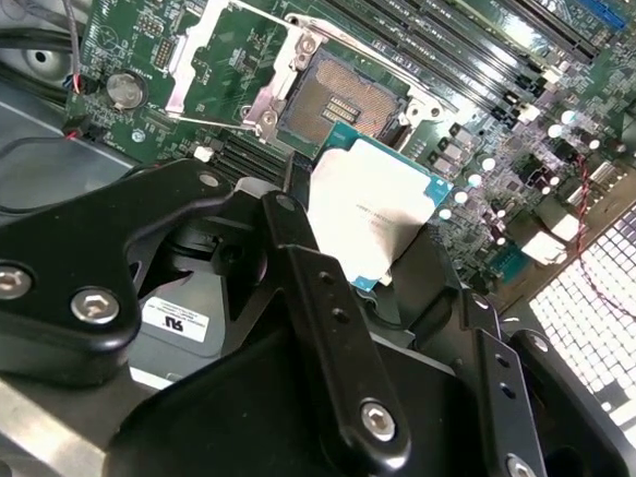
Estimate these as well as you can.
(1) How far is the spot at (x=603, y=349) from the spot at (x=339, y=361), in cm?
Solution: 21.0
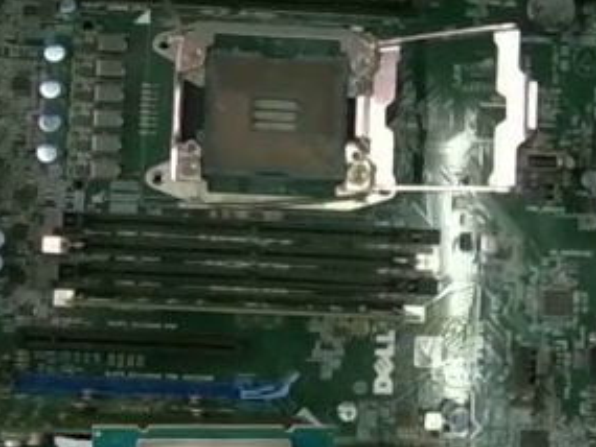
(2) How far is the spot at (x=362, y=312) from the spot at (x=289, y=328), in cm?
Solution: 3.1
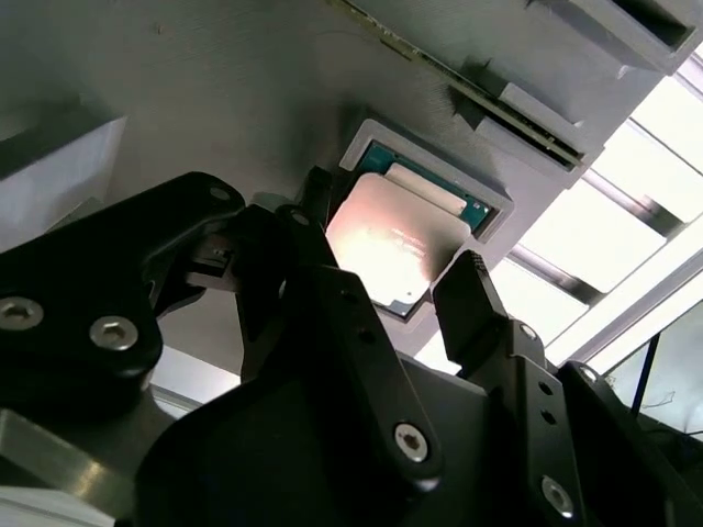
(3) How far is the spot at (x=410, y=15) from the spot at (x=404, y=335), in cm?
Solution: 12.1
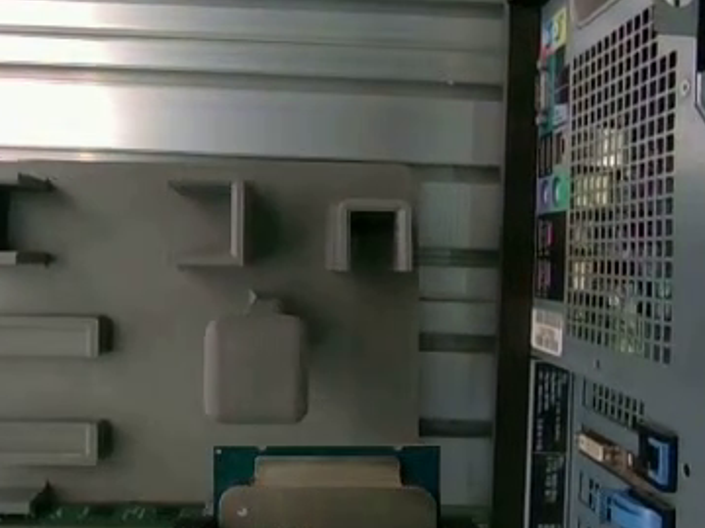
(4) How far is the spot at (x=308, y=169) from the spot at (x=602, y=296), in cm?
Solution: 14.4
